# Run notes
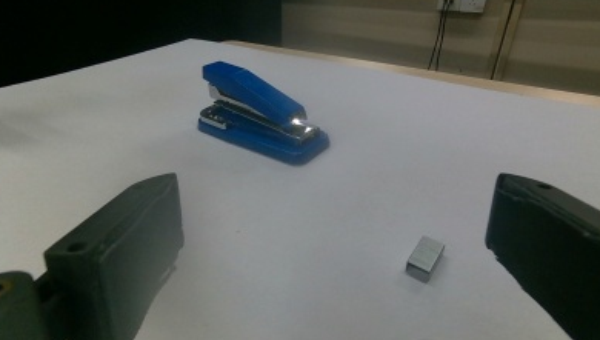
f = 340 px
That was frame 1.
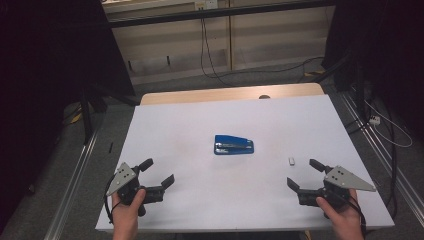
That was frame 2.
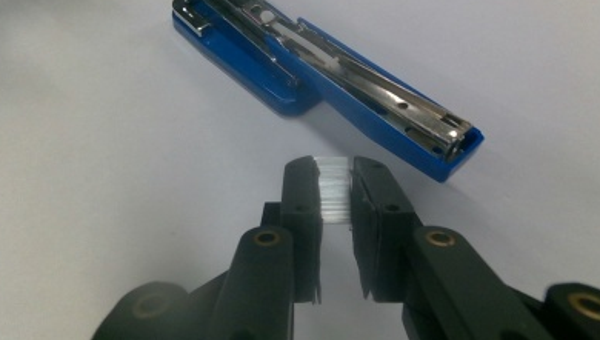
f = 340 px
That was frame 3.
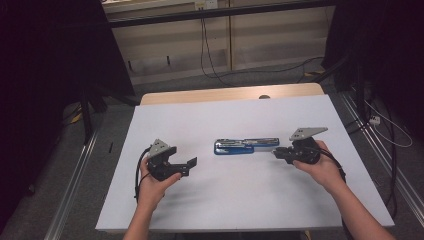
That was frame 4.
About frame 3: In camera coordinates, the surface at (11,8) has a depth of 26.3 centimeters.
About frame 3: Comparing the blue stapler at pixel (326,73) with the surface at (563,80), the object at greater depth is the surface at (563,80).
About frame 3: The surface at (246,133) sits 18.0 centimeters from the camera.
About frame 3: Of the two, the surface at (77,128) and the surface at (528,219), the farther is the surface at (77,128).
